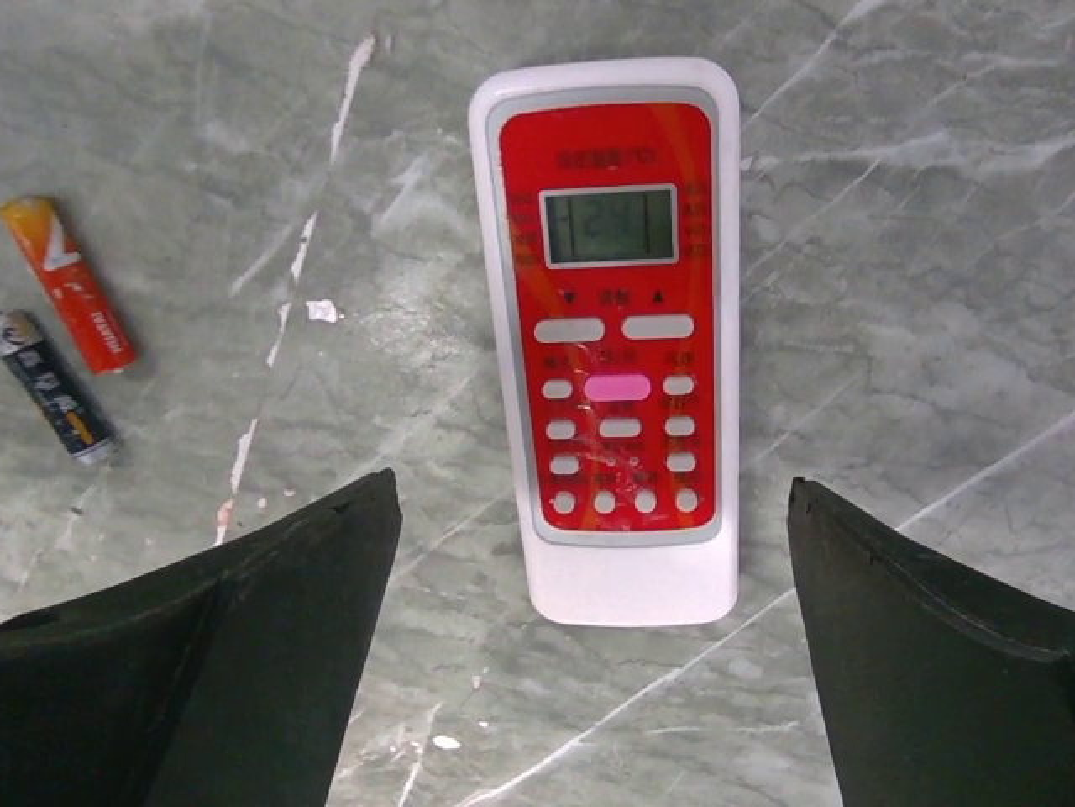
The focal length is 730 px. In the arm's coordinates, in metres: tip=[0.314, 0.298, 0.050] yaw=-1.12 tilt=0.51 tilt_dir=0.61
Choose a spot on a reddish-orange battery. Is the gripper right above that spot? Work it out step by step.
Reddish-orange battery: at (27, 214)
Going straight down, the gripper lands at: (601, 450)
Offset right in the picture ≈ -0.130 m
Offset up in the picture ≈ 0.053 m
Picture right, in the arm's axes = (cos(yaw), sin(yaw)) = (cos(-1.12), sin(-1.12)) = (0.436, -0.900)
Picture up, in the arm's axes = (-sin(yaw), cos(yaw)) = (0.900, 0.436)
Move = offset right · picture right + offset up · picture up = -0.130 · (0.436, -0.900) + 0.053 · (0.900, 0.436) = (-0.009, 0.140) m
Target = tip + move = (0.314, 0.298) + (-0.009, 0.140) = (0.305, 0.438) m
Length of the move = √((-0.009)² + 0.140²) = 0.140 m
Lined up (within 0.02 m)? 0.140 ≥ 0.02, so no
